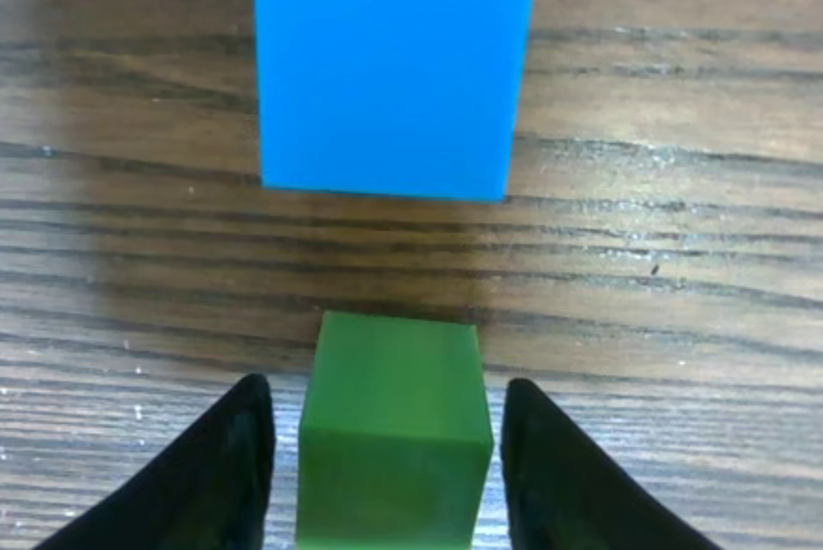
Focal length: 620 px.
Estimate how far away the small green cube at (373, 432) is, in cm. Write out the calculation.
True span ~ 2.5 cm
Edges: (301, 430), (492, 437)
Span in the image = sqrt((492 - 301)**2 + (437 - 430)**2) = 191 px
Depth = focal length * true span / span in the image = 620 * 2.5 / 191 = 8.1 cm
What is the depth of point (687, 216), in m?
0.094
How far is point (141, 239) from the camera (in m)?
0.099
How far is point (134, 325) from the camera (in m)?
0.106
